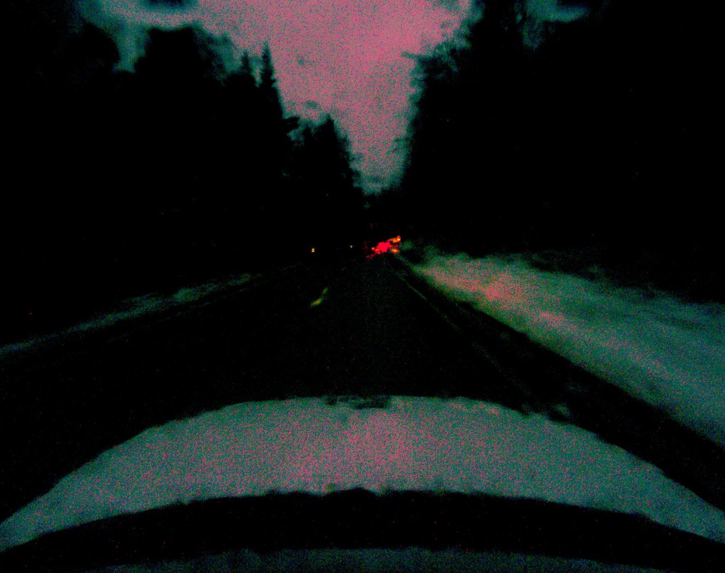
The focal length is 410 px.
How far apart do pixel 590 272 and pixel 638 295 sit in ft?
11.6

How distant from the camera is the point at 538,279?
37.3ft

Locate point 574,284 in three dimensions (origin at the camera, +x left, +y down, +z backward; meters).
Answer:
(-5.03, -0.09, -10.01)

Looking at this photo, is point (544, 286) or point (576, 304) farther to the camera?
point (544, 286)

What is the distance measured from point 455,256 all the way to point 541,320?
653 inches

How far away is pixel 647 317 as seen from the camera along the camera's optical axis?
659 cm

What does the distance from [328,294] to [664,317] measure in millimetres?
8420

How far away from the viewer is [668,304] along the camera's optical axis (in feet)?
22.3

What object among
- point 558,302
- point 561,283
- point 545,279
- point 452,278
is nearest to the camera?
point 558,302

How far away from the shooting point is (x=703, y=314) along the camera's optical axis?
619 centimetres

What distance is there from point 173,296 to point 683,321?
12.7 meters

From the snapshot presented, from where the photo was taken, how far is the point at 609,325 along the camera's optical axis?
677 centimetres

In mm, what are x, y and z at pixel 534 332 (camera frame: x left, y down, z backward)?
(-2578, 654, -6406)

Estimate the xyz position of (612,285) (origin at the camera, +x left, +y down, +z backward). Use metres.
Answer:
(-5.29, -0.07, -8.93)

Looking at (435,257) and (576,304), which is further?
(435,257)

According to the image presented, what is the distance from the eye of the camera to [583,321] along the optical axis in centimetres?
716

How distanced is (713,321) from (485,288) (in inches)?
240

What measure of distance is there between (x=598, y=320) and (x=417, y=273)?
1262 centimetres

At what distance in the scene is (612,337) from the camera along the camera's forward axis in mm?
6031

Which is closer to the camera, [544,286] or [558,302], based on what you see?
[558,302]

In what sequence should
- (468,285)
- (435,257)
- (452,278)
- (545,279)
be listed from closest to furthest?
(545,279) < (468,285) < (452,278) < (435,257)

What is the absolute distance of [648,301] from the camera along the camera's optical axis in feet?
23.4

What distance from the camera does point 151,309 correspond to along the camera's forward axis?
9781mm
